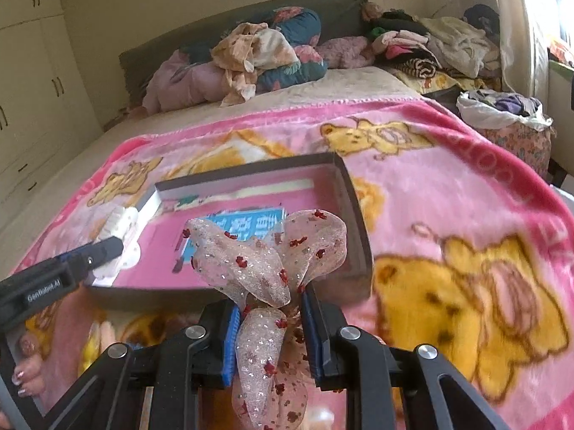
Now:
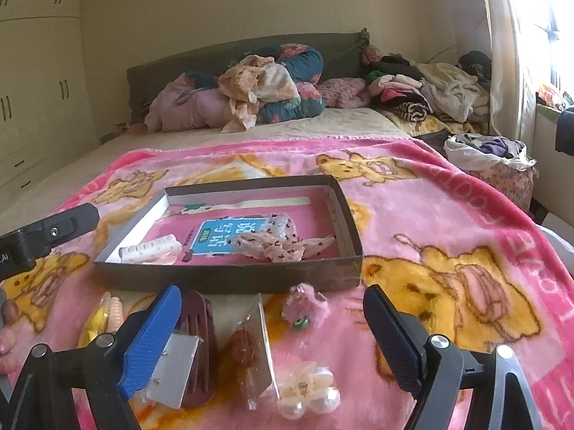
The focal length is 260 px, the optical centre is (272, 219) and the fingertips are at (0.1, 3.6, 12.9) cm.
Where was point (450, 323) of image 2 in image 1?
[474, 344]
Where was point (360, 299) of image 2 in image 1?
[371, 317]
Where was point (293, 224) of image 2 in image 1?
[293, 218]
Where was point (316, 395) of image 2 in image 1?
out of view
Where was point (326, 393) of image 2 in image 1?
out of view
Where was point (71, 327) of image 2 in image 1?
[72, 352]
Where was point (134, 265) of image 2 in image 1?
[124, 288]
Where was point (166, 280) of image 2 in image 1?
[155, 300]
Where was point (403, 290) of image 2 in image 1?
[422, 301]
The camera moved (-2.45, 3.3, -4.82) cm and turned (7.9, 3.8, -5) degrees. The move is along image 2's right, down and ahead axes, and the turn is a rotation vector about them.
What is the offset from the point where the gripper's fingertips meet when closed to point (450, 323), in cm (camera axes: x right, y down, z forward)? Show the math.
Same point in image 1: (474, 344)
Lens distortion: too large to triangulate
Depth ≈ 17.2 cm
Right of the camera ≈ 15.5 cm
Down from the camera ≈ 9.1 cm
Offset = (right, down, depth) - fingertips = (15.5, 9.1, 17.2) - (0.1, 3.6, 12.9) = (15.4, 5.5, 4.3) cm
Would closing now pinch that exact spot? no
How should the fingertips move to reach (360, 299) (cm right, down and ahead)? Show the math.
Same point in image 1: (371, 317)
Lens distortion: large, but it mostly cancels out here
With the camera's turn undone = (371, 317) rotated by (-7.9, -3.8, 5) degrees = (347, 366)
Shift in y = 366 - 299 = 67 px
Pixels from centre = 366 - 219 = 147 px
Depth = (focal length * move down - pixels from centre * move ahead) / shift = (260 * 3.3 - 147 * (-4.82)) / 67 = (858 - (-708.54)) / 67 = 1566.54 / 67 = 23.4 cm
Right of the camera ≈ 8.6 cm
Down from the camera ≈ 7.9 cm
Offset = (right, down, depth) - fingertips = (8.6, 7.9, 23.4) - (0.1, 3.6, 12.9) = (8.5, 4.3, 10.5) cm
Would closing now pinch that exact spot? no
